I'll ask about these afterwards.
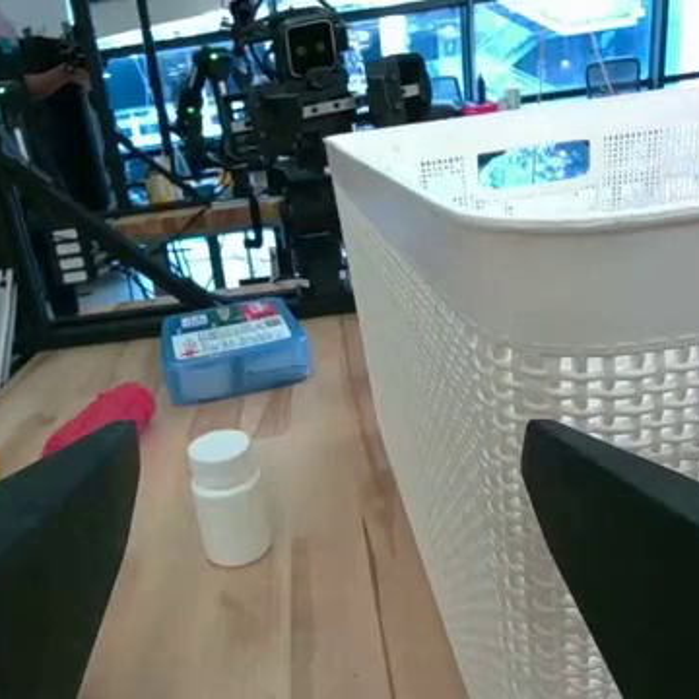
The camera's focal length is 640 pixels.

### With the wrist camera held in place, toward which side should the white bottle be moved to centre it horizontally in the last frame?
right

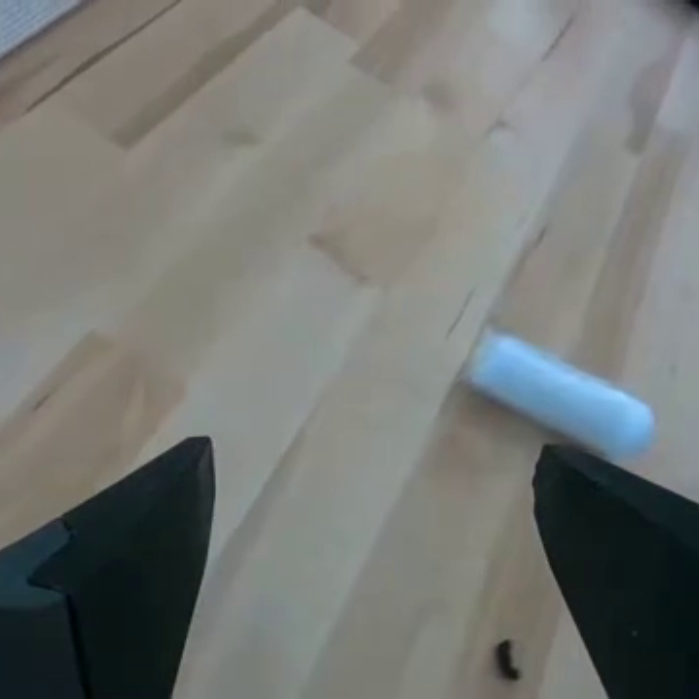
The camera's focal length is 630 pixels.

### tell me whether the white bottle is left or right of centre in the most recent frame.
right

